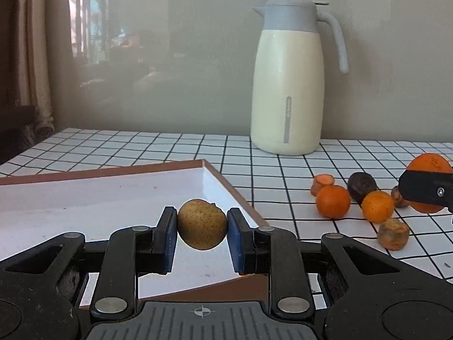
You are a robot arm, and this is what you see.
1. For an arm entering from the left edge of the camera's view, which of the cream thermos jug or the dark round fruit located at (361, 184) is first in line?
the cream thermos jug
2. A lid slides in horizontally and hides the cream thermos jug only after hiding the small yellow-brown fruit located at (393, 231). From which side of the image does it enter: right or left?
right
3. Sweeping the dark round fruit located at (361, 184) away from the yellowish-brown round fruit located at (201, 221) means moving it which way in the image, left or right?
right
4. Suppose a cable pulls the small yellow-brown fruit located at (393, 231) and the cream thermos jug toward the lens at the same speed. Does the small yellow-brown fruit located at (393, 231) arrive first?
yes
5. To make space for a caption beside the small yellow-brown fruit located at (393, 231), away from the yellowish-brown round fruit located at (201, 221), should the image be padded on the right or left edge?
right
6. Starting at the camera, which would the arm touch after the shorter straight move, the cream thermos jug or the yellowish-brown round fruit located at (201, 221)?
the yellowish-brown round fruit
